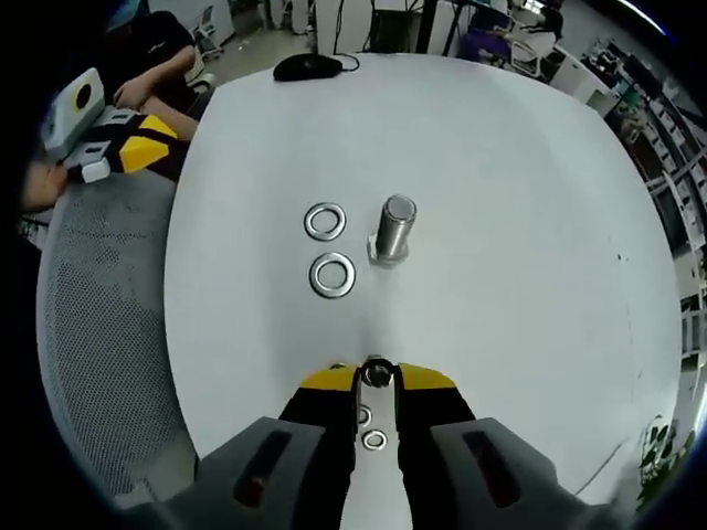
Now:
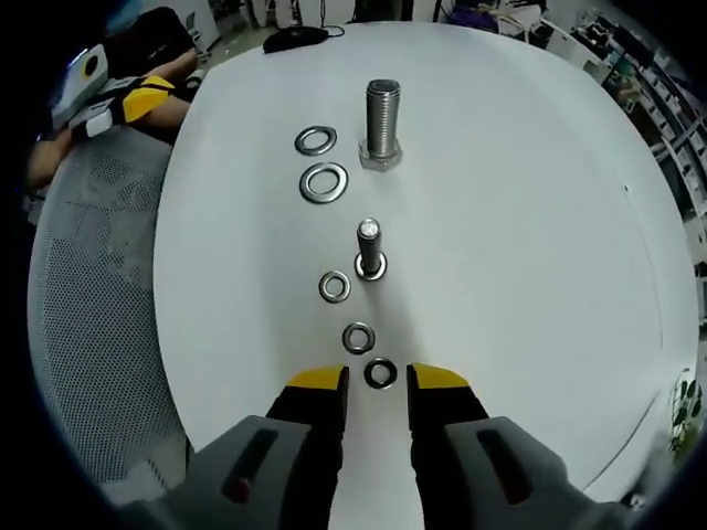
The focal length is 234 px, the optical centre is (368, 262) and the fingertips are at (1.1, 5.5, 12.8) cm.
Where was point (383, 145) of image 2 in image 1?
[393, 250]
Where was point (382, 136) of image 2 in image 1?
[393, 245]
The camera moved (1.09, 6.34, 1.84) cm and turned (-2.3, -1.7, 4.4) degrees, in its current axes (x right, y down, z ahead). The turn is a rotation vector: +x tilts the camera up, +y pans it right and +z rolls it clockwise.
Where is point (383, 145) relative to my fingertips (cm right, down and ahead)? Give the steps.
Match in image 1: (393, 250)
Lens distortion: too large to triangulate
Estimated depth ≈ 14.4 cm
Right of the camera ≈ 1.0 cm
Down from the camera ≈ -8.0 cm
From the fingertips = (right, down, depth) - fingertips = (1.0, -8.0, 14.4) - (1.1, 5.5, 12.8) = (-0.1, -13.5, 1.6) cm
Between the fingers? no
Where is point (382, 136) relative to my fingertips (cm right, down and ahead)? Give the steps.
Match in image 1: (393, 245)
Lens distortion: too large to triangulate
Estimated depth ≈ 13.6 cm
Right of the camera ≈ 0.9 cm
Down from the camera ≈ -8.2 cm
From the fingertips = (right, down, depth) - fingertips = (0.9, -8.2, 13.6) - (1.1, 5.5, 12.8) = (-0.2, -13.7, 0.8) cm
Between the fingers? no
